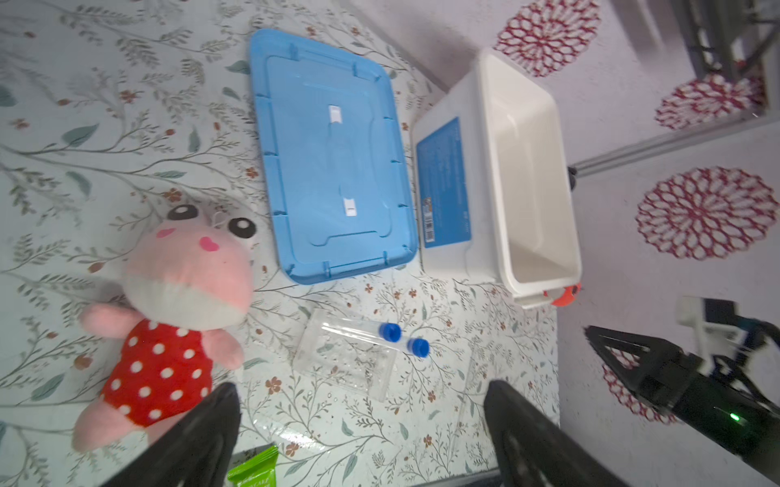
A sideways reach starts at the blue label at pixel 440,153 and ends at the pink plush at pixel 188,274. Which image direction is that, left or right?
Left.

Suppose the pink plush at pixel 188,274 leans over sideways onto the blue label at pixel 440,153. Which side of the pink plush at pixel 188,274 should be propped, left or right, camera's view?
Right.

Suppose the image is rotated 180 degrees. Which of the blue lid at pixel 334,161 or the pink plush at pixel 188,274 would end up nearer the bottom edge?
The blue lid.

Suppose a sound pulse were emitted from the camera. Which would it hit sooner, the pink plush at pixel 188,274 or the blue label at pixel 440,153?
The pink plush.

